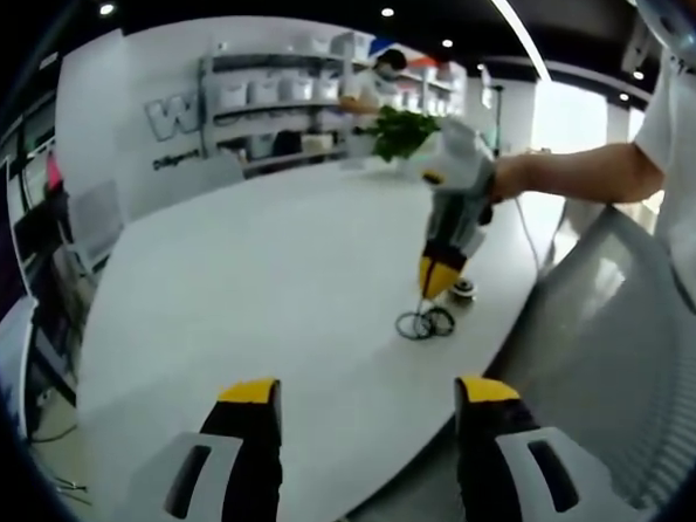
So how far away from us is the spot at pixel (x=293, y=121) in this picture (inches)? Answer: 102.1in.
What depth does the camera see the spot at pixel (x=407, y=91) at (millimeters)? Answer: It's 2963mm away.
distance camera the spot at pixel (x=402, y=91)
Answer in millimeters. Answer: The spot at pixel (x=402, y=91) sits about 2893mm away.
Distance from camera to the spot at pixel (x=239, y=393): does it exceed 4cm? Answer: Yes.
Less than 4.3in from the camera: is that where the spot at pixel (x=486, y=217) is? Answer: No.
